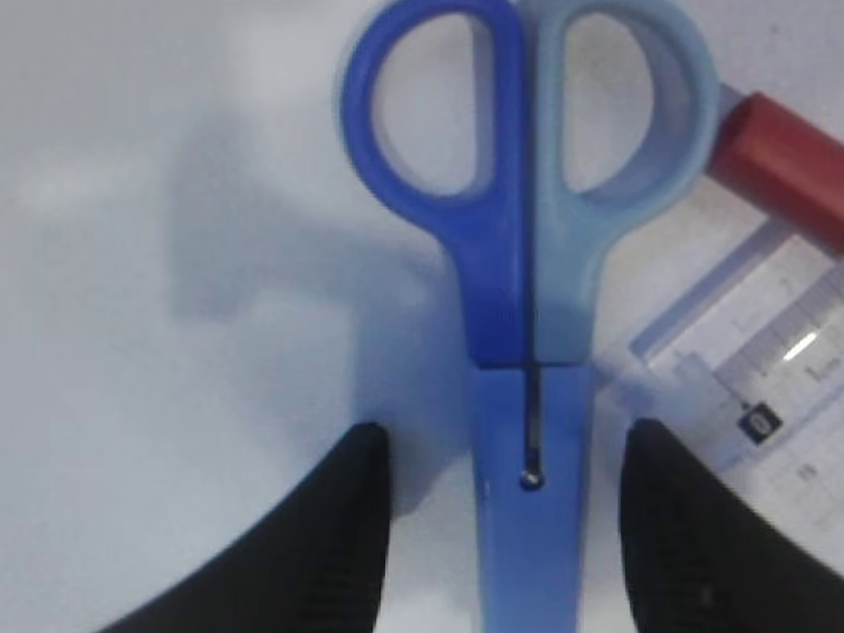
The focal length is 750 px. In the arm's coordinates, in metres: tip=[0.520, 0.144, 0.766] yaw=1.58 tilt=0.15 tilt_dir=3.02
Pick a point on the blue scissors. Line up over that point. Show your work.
Blue scissors: pixel (528, 242)
Spot straight below the gripper: (503, 472)
Gap right in the image ≈ 0.003 m
Gap up in the image ≈ 0.039 m
Image right, in the arm's axes = (cos(yaw), sin(yaw)) = (cos(1.58), sin(1.58)) = (-0.009, 1.000)
Image up, in the arm's axes = (-sin(yaw), cos(yaw)) = (-1.000, -0.009)
Move = gap right * image right + gap up * image up = 0.003 * (-0.009, 1.000) + 0.039 * (-1.000, -0.009) = (-0.039, 0.003) m
Goal = tip + move = (0.520, 0.144) + (-0.039, 0.003) = (0.481, 0.147) m
Distance to move = sqrt((-0.039)^2 + 0.003^2) = 0.039 m
Lined up to begin with (within 0.02 m)? 0.039 >= 0.02, so no
